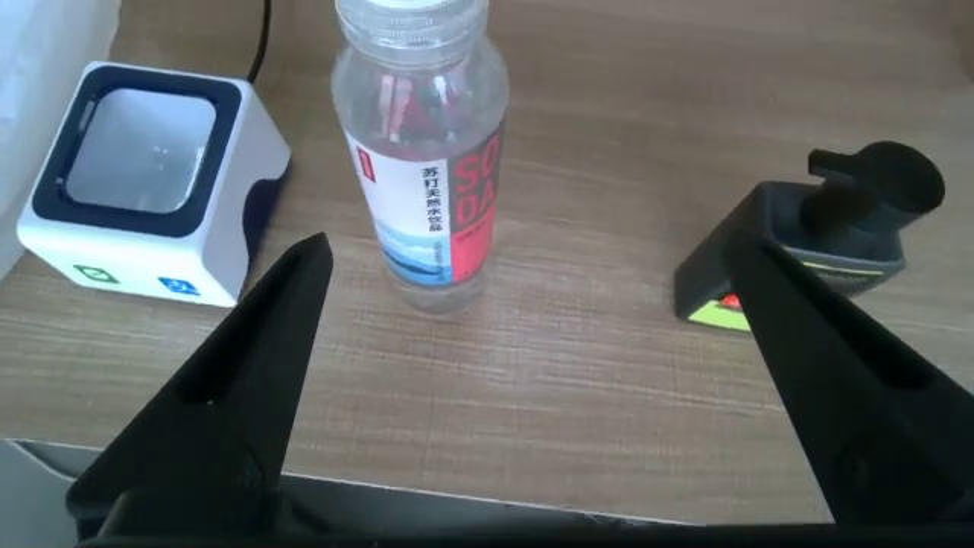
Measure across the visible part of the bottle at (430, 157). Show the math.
Physical span: about 4.9 cm
Edges: (352, 157), (499, 157)
Span in the image = 499 - 352 = 147 px
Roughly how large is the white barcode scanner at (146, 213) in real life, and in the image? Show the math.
Physical span: about 12.8 cm
Edges: (117, 290), (200, 74)
Span in the image = sqrt((200 - 117)^2 + (290 - 74)^2) = 231 px
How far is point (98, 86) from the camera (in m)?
0.262
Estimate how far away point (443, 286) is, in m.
0.247
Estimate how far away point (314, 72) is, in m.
0.357
